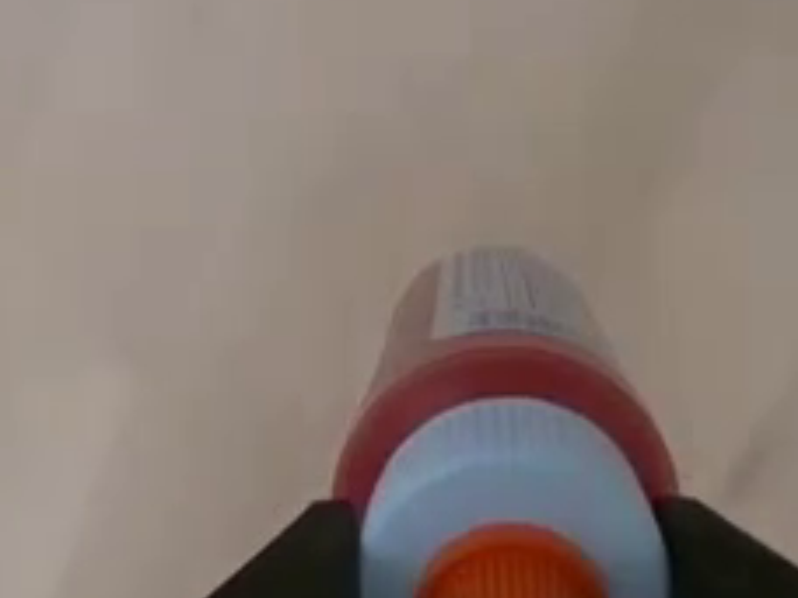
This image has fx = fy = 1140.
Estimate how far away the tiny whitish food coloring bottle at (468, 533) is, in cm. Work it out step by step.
Physical span ≈ 2.5 cm
Endpoints: (362, 533), (659, 533)
Span in pixels = 659 - 362 = 297 px
Distance from the camera = focal length * physical span / span in pixels = 1140 * 2.5 / 297 = 9.6 cm
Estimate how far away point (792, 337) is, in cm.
26.3
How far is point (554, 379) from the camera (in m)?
0.108
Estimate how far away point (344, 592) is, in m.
0.087
